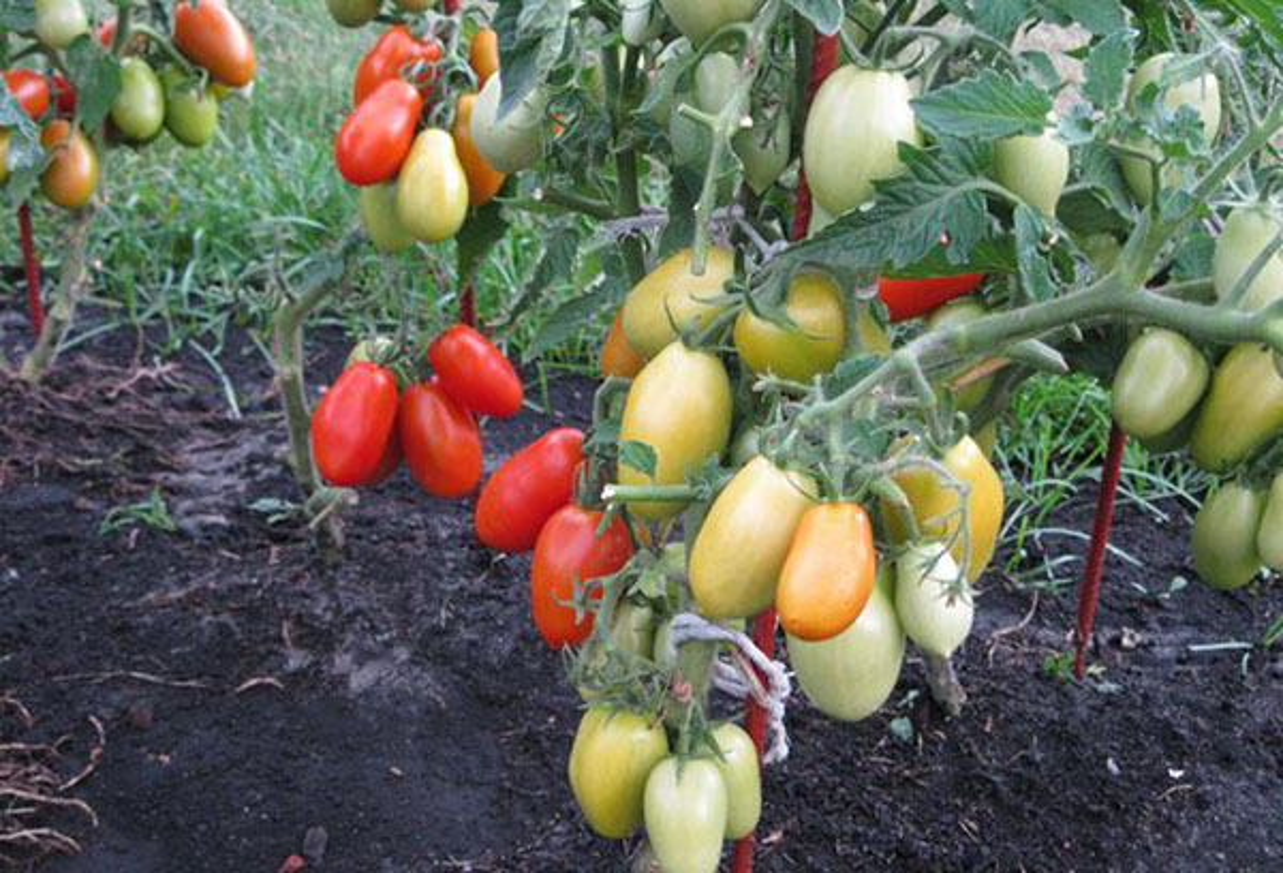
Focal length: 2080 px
Along the viewing direction, how far away is the red tomato at 572,565? Answer in a sentence.
=> From the viewpoint of this photo, the red tomato at 572,565 is 1019 mm away.
Let me know whether the orange tomato at 826,572 is farther from the camera than 2000 mm.
=> No
Kindly provide the distance between the green leaf at 984,108 and the red plastic stake at 1098,546. Answer in a sentence.
=> The segment joining the green leaf at 984,108 and the red plastic stake at 1098,546 has a length of 543 mm.
I'd like the distance from the camera to the green leaf at 984,108. Answer in a sentence.
=> The camera is separated from the green leaf at 984,108 by 795 mm.
I'd like the distance from the camera to the red plastic stake at 1098,546. Answer in a sentence.
=> The depth of the red plastic stake at 1098,546 is 1280 mm.
